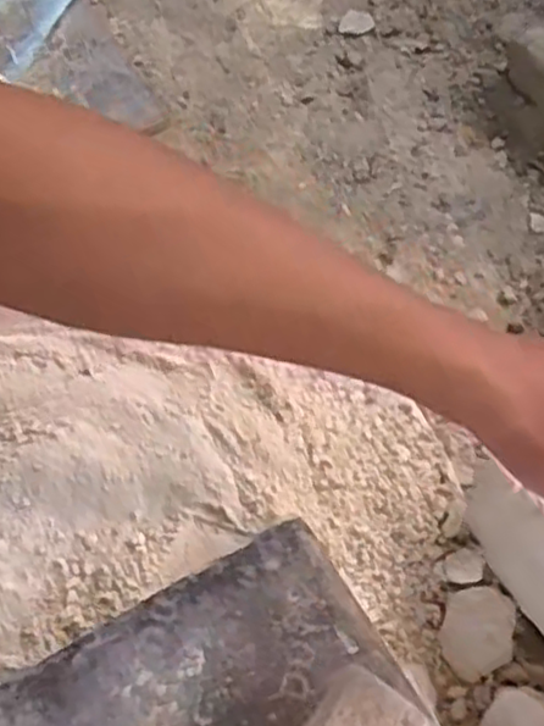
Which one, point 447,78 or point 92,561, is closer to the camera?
point 92,561

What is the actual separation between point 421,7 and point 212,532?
0.65m

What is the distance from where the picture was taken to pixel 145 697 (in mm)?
502

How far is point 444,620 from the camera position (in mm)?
578

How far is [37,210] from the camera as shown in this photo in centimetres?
22.7

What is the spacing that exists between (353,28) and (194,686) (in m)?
0.69

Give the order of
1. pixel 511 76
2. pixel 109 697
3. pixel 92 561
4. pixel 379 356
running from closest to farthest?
pixel 379 356 → pixel 109 697 → pixel 92 561 → pixel 511 76

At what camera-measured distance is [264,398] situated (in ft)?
1.98

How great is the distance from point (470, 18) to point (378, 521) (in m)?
0.59

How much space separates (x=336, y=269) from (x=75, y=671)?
345mm

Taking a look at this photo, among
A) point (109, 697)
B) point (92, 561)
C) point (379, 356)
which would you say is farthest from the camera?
point (92, 561)

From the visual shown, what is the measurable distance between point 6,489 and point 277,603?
193 millimetres

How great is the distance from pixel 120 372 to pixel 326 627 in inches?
8.91

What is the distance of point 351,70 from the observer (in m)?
0.85

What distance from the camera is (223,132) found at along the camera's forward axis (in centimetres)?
80.1

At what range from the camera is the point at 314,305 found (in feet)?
0.93

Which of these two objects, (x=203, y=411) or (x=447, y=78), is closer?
(x=203, y=411)

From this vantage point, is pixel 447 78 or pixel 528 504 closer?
pixel 528 504

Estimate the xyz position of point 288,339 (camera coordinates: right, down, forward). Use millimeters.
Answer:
(6, -9, 301)

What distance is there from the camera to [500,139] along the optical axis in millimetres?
810

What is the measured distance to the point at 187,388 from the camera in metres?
0.60

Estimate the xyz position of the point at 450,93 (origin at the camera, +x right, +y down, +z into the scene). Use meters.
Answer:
(0.181, -0.276, 0.830)

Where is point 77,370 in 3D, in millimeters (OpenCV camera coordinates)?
(-145, 5, 594)
